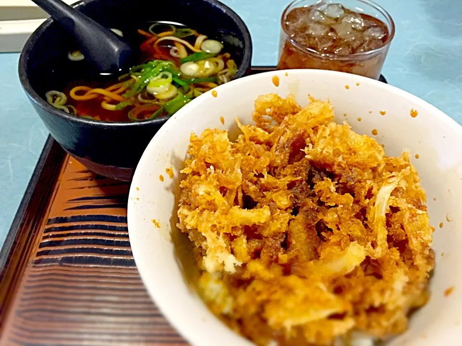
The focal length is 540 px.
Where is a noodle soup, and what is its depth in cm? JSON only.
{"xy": [152, 78], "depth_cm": 32.3}
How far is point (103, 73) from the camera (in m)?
0.329
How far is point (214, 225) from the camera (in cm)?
21.5
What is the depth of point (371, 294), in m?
0.196
